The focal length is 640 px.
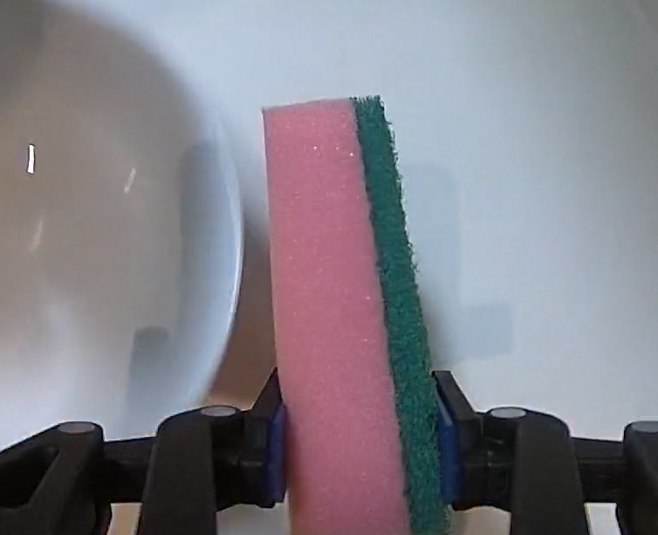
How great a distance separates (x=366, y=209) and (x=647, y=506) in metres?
0.085

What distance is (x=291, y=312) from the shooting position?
129 millimetres

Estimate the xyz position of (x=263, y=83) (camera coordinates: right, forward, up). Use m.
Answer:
(-0.030, 0.290, 0.084)

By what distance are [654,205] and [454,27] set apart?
0.160 meters

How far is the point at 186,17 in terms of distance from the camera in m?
0.284

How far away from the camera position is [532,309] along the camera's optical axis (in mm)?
311

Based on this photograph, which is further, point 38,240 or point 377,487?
point 38,240

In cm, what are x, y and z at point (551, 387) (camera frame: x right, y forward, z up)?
(10.9, 30.5, -6.1)

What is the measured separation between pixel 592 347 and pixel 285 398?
0.243 meters

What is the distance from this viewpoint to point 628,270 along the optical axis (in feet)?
1.104

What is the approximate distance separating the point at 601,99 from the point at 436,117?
0.396ft

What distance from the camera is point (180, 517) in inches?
2.75

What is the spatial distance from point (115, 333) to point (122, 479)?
0.474ft

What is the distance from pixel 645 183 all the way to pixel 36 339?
1.096 feet

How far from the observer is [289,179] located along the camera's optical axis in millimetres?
143

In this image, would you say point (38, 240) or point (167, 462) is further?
point (38, 240)

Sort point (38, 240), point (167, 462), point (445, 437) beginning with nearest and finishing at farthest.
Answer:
point (167, 462) → point (445, 437) → point (38, 240)

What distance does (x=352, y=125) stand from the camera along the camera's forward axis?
0.147 metres

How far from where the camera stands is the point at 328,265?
13.3 cm

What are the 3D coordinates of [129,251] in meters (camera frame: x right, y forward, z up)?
(-0.072, 0.227, 0.005)

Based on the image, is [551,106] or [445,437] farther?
[551,106]

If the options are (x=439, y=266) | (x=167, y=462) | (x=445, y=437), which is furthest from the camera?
(x=439, y=266)

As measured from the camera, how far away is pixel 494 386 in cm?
29.4
